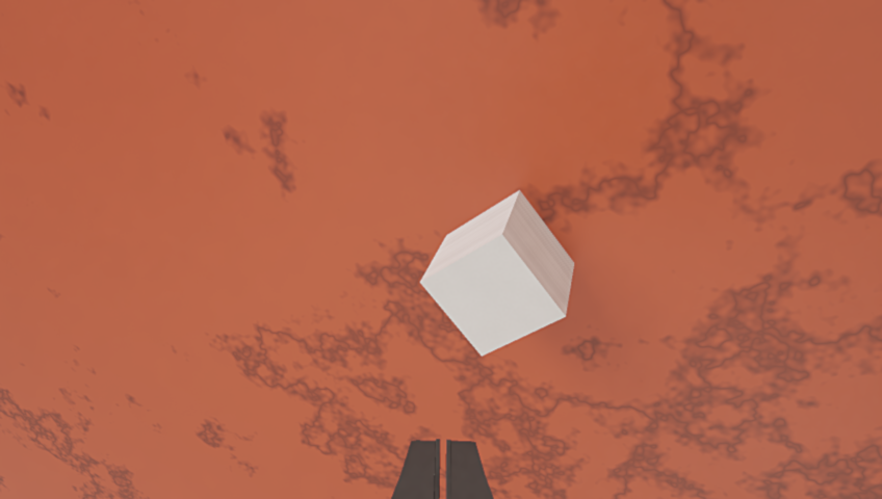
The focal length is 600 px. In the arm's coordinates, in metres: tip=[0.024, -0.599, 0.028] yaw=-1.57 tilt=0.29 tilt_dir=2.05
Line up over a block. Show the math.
Block: at (501, 276)
Where the gripper would land: (490, 314)
Gap right in the image ≈ 0.003 m
Gap up in the image ≈ 0.012 m
Image right, in the arm's axes = (cos(yaw), sin(yaw)) = (cos(-1.57), sin(-1.57)) = (0.001, -1.000)
Image up, in the arm's axes = (-sin(yaw), cos(yaw)) = (1.000, 0.001)
Move = gap right * image right + gap up * image up = 0.003 * (0.001, -1.000) + 0.012 * (1.000, 0.001) = (0.012, -0.003) m
Target = tip + move = (0.024, -0.599) + (0.012, -0.003) = (0.036, -0.602) m
Distance to move = sqrt(0.012^2 + (-0.003)^2) = 0.012 m
Already lined up (within 0.02 m)? 0.012 < 0.02, so yes
